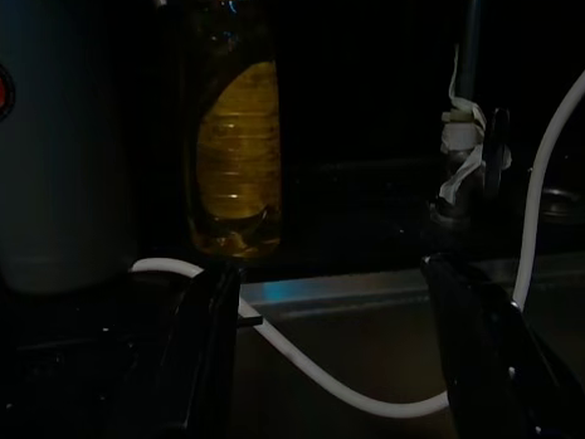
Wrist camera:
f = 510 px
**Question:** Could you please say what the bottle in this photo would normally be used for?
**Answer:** It is normally used for storing and pouring out a liquid.

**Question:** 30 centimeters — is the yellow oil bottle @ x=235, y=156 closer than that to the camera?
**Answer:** no

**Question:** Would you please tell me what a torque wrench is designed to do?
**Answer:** It tightens a bolt or nut to a chosen amount of torque.

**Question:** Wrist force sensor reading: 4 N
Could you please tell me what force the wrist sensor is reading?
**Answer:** The wrist sensor is reading 4 N.

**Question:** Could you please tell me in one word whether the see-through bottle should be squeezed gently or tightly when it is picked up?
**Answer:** Gently

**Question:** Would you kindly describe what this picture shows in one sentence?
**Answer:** It is a very dark scene with a clear bottle of yellowish liquid, a large grey container, a curved white hose or cable, and a metal fitting wrapped in loose white material, with two black gripper fingers in front.

